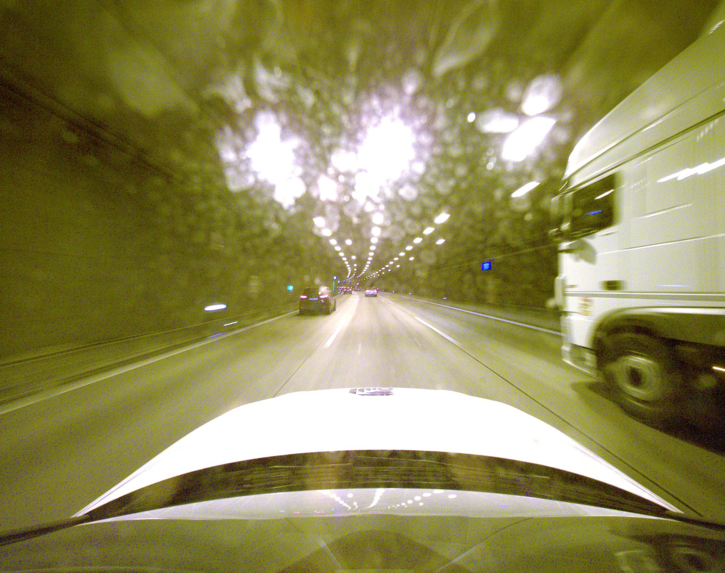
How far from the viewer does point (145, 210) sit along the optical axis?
25.1ft

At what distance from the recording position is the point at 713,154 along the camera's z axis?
234 centimetres

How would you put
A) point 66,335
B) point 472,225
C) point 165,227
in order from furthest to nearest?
1. point 472,225
2. point 165,227
3. point 66,335

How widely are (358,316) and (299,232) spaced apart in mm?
7887

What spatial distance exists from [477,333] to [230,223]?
11249 mm

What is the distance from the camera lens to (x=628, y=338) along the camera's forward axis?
3136mm

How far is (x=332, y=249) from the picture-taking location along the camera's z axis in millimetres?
24874

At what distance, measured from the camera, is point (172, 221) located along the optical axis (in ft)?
28.6

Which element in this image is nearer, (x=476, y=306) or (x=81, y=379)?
(x=81, y=379)

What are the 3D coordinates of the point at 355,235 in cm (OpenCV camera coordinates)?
(-87, -342, 1922)

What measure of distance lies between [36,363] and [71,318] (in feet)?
3.21

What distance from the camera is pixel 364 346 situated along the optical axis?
697cm

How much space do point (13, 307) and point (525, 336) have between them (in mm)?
11534

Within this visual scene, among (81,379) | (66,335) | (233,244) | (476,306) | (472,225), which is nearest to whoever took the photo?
(81,379)

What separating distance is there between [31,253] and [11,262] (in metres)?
0.36

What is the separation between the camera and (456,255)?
29121 millimetres

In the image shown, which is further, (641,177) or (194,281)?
(194,281)

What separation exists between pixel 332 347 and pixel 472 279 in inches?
842

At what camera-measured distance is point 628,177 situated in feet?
10.2

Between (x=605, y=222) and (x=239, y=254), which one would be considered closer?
(x=605, y=222)

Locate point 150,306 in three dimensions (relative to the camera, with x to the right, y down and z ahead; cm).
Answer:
(-630, 62, 790)

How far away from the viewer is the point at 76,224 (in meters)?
5.85

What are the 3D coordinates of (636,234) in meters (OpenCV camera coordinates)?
(3.00, -0.56, 3.03)
